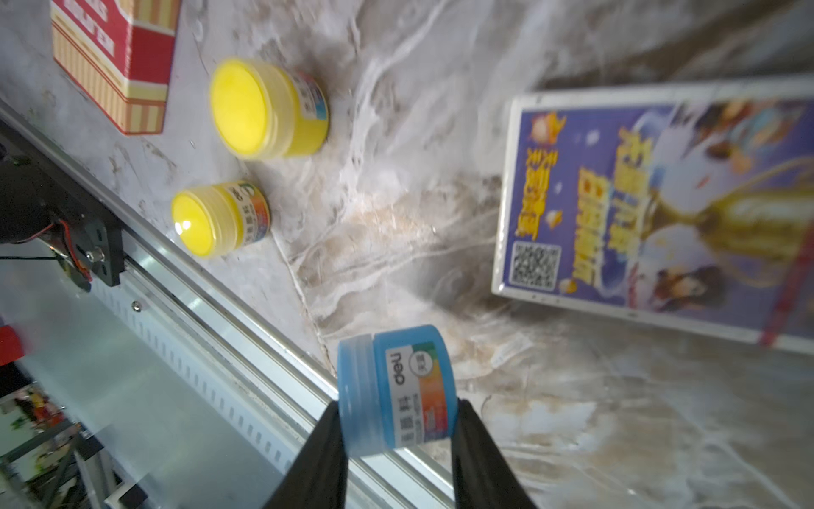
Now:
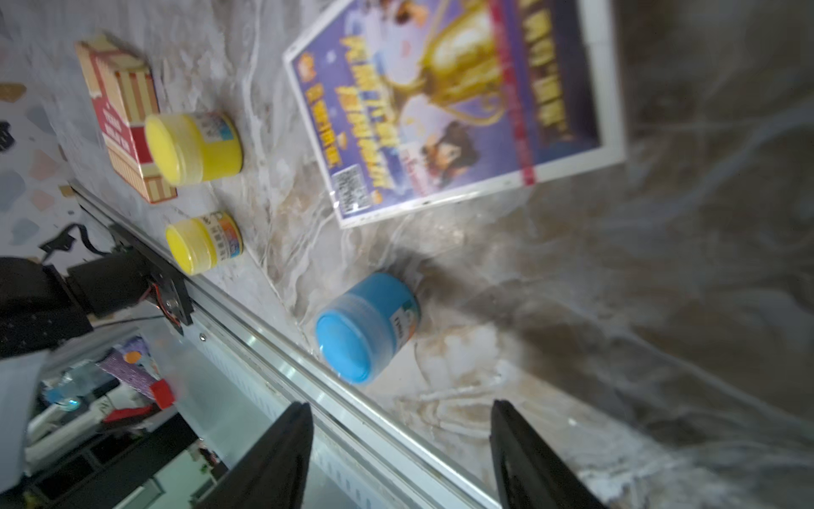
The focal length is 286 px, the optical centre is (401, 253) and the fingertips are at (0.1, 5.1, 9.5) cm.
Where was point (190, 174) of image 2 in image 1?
[275, 149]
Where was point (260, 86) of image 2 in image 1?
[398, 80]
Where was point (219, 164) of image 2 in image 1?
[301, 144]
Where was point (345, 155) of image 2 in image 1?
[548, 233]
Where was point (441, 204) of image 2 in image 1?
[649, 322]
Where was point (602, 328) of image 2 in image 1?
[703, 435]
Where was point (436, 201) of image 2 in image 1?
[645, 319]
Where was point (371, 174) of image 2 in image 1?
[575, 264]
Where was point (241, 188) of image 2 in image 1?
[299, 171]
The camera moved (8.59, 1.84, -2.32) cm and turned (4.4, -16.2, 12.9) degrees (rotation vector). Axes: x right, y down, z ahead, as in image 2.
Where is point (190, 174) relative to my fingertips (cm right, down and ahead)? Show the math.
Same point in image 1: (275, 149)
Lens distortion: small
Corrected for the turn = (275, 149) rotated by (-4.4, 16.2, -12.9) degrees = (349, 200)
Shift in x = 349 − 190 = 159 px
Pixels from centre = 349 − 401 = -52 px
Depth = (focal length × move right − pixels from centre × move ahead) / shift = (286 × 8.59 − (-52) × (-2.32)) / 159 = (2456.74 − 120.64) / 159 = 2336.1 / 159 = 14.7 cm
Right of the camera ≈ -10.9 cm
Down from the camera ≈ -3.8 cm
Offset = (right, down, depth) − fingertips = (-10.9, -3.8, 14.7) − (0.1, 5.1, 9.5) = (-11.0, -8.9, 5.2) cm
Between the fingers? no
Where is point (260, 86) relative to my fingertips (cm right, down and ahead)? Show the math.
Same point in image 1: (398, 80)
Lens distortion: small
Corrected for the turn = (398, 80) rotated by (-4.4, 16.2, -12.9) degrees = (442, 102)
Shift in x = 442 − 260 = 182 px
Pixels from centre = 442 − 401 = 41 px
Depth = (focal length × move right − pixels from centre × move ahead) / shift = (286 × 8.59 − 41 × (-2.32)) / 182 = (2456.74 − (-95.12)) / 182 = 2551.86 / 182 = 14.0 cm
Right of the camera ≈ -7.0 cm
Down from the camera ≈ -7.6 cm
Offset = (right, down, depth) − fingertips = (-7.0, -7.6, 14.0) − (0.1, 5.1, 9.5) = (-7.1, -12.7, 4.5) cm
Between the fingers? no
